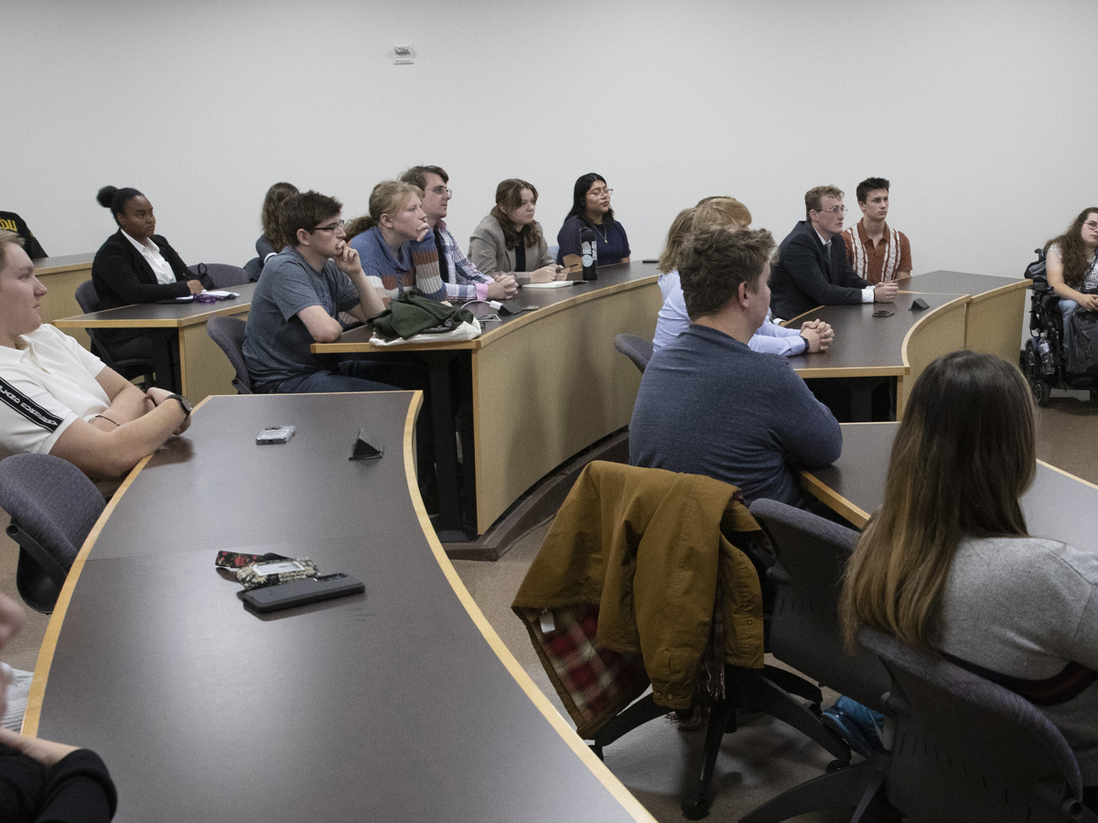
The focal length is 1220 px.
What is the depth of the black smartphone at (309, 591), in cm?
186.0
